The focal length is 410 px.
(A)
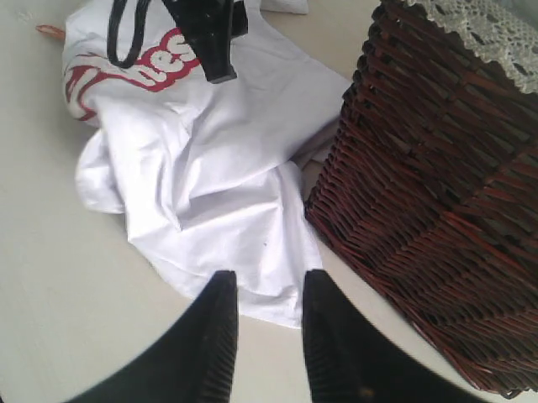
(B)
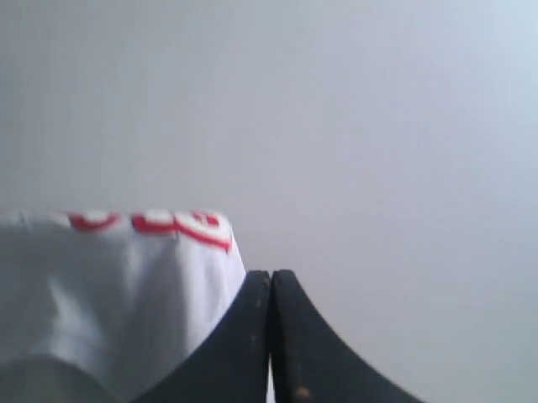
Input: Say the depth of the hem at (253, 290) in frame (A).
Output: 0.448 m.
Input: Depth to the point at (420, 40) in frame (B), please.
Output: 0.682 m.
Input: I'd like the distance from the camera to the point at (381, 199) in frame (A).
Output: 0.342 m.
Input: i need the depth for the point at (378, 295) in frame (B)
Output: 0.672 m.
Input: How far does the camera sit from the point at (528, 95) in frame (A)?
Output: 0.199 m.
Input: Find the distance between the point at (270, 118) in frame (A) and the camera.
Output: 0.507 m.
